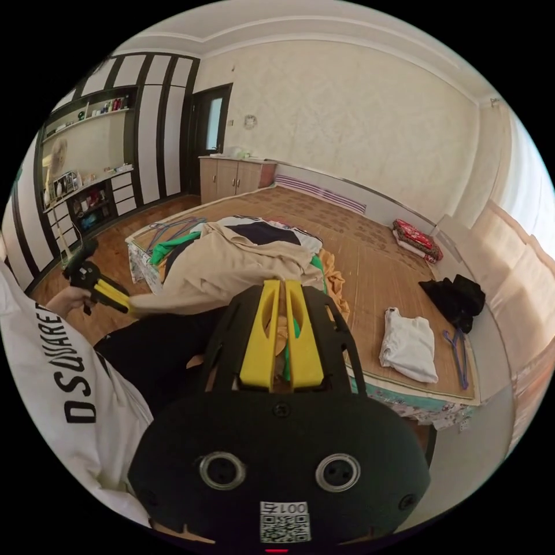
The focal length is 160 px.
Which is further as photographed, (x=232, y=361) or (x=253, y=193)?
(x=253, y=193)

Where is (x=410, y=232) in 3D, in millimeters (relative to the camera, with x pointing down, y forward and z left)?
(-516, 1260, -1308)

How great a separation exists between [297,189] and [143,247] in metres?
1.901

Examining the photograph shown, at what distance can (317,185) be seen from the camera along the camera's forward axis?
1.804 meters

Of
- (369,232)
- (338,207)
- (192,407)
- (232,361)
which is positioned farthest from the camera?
(338,207)

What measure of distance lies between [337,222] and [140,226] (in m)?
2.580

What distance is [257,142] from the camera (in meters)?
1.767

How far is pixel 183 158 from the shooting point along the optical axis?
2.161m

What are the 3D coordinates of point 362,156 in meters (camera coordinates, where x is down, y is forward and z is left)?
(-1.469, 1.380, -0.963)

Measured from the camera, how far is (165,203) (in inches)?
93.58

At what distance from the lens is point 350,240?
1.107 m

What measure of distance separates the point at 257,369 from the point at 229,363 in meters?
0.013

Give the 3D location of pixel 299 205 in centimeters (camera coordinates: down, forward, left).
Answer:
(-76.8, 148.2, -19.4)

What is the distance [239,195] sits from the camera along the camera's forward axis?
56.85 inches

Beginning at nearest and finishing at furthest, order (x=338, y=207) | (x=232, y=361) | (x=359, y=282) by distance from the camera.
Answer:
(x=232, y=361) < (x=359, y=282) < (x=338, y=207)

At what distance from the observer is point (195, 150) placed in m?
2.167

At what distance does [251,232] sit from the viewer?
2.465 ft

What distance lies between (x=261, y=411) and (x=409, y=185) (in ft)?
7.518

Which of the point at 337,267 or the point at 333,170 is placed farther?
the point at 333,170

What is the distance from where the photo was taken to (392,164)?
127.1 cm

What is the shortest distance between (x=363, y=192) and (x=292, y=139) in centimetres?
112.4

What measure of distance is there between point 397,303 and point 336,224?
86.3cm

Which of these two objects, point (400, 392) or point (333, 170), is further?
point (333, 170)
